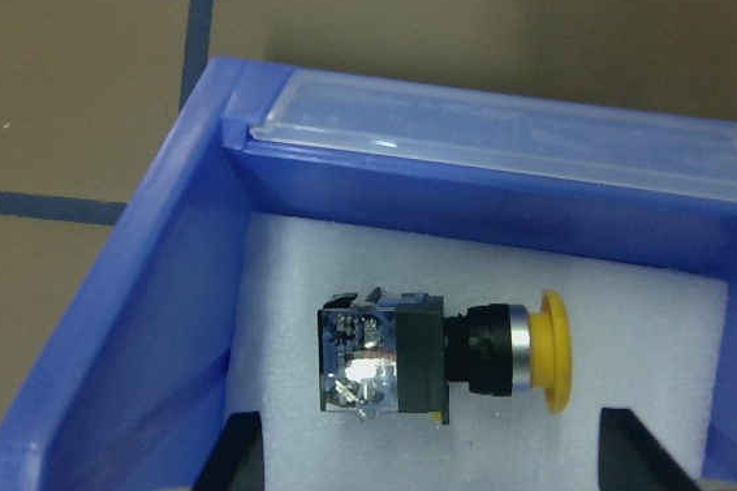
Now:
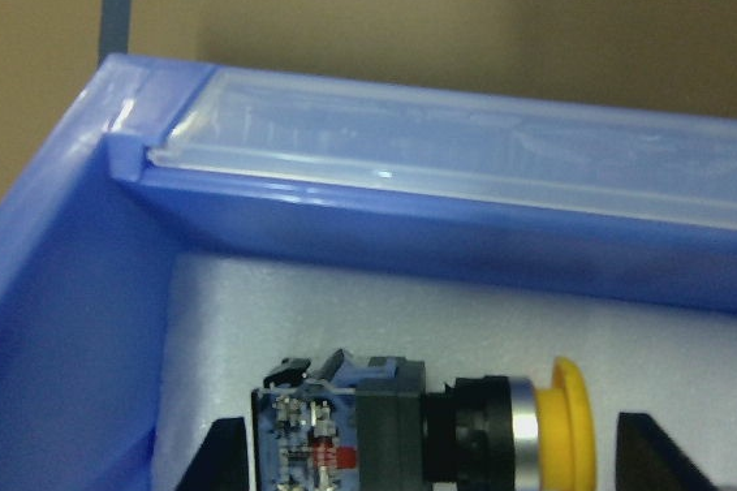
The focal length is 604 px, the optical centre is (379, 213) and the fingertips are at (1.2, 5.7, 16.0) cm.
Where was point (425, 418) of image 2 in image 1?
[446, 331]
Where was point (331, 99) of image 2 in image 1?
[381, 94]
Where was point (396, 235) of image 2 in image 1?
[428, 196]
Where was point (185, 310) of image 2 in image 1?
[258, 255]
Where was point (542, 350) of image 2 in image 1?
[534, 290]
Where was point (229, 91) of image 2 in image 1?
[305, 87]
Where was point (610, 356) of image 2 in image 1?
[586, 297]
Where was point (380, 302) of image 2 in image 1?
[410, 252]
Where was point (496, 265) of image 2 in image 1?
[501, 223]
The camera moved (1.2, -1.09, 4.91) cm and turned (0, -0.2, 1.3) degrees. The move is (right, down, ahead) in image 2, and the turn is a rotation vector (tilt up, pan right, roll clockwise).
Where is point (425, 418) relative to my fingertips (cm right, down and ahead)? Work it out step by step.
Match in image 1: (446, 331)
Lens distortion: small
Corrected for the turn = (446, 331) rotated by (0, 0.2, -1.3) degrees = (451, 329)
Shift in y = 329 − 418 = -89 px
Pixels from centre = 329 − 213 = 116 px
Depth = (focal length × move down − pixels from centre × move ahead) / shift = (604 × (-1.09) − 116 × 4.91) / (-89) = (-658.36 − 569.56) / (-89) = -1227.92 / (-89) = 13.8 cm
Right of the camera = (x − centre x) × depth / focal length = (425 − 379) × 13.8 / 604 = 1.1 cm
Down from the camera = (y − centre y) × depth / focal length = (418 − 213) × 13.8 / 604 = 4.7 cm
From the fingertips = (right, down, depth) − fingertips = (1.1, 4.7, 13.8) − (1.2, 5.7, 16.0) = (-0.1, -1.0, -2.2) cm
Would closing now pinch that exact spot? maybe
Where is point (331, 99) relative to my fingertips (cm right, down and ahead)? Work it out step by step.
Match in image 1: (381, 94)
Lens distortion: small
Corrected for the turn = (381, 94) rotated by (0, 0.2, -1.3) degrees = (380, 94)
Shift in x = 380 − 331 = 49 px
Pixels from centre = 380 − 379 = 1 px
Depth = (focal length × move right − pixels from centre × move ahead) / shift = (604 × 1.2 − 1 × 4.91) / 49 = (724.8 − 4.91) / 49 = 719.89 / 49 = 14.7 cm
Right of the camera = (x − centre x) × depth / focal length = (331 − 379) × 14.7 / 604 = -1.2 cm
Down from the camera = (y − centre y) × depth / focal length = (99 − 213) × 14.7 / 604 = -2.8 cm
From the fingertips = (right, down, depth) − fingertips = (-1.2, -2.8, 14.7) − (1.2, 5.7, 16.0) = (-2.4, -8.5, -1.3) cm
Would closing now pinch that exact spot? no
